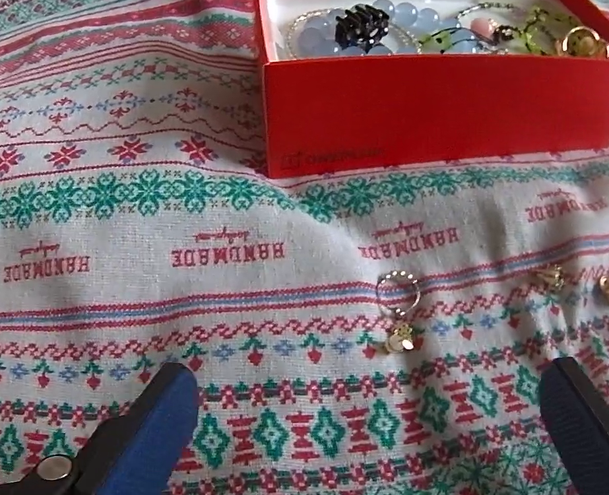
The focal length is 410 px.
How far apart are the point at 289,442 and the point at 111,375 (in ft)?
0.21

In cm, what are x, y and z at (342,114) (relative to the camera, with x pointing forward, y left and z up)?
(18.2, -1.4, 5.1)

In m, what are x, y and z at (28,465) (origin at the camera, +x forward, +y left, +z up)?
(0.130, 0.093, -0.071)

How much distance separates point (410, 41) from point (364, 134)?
56mm

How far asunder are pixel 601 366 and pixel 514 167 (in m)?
0.10

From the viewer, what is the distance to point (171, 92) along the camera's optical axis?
0.21 metres

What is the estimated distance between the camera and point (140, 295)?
16.6 cm

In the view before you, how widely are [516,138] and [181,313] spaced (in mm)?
163

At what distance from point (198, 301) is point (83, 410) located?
2.21 inches

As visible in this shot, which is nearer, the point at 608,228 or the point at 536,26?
the point at 608,228

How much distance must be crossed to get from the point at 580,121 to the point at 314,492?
0.20 m

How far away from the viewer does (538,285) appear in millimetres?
173

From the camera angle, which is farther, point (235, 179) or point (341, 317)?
point (235, 179)

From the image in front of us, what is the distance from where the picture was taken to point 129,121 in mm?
200

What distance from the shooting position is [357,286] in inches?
6.83

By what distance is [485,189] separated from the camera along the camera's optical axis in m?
0.19

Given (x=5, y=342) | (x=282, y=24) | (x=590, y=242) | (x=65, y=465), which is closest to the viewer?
(x=65, y=465)

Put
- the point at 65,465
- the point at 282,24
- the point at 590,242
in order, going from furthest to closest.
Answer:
the point at 282,24
the point at 590,242
the point at 65,465

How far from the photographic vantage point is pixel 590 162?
211 mm

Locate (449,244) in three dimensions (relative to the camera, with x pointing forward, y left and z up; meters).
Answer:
(0.185, -0.057, 0.001)

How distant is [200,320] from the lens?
0.527 ft

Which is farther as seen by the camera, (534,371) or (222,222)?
(222,222)

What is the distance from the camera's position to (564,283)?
17.1 cm
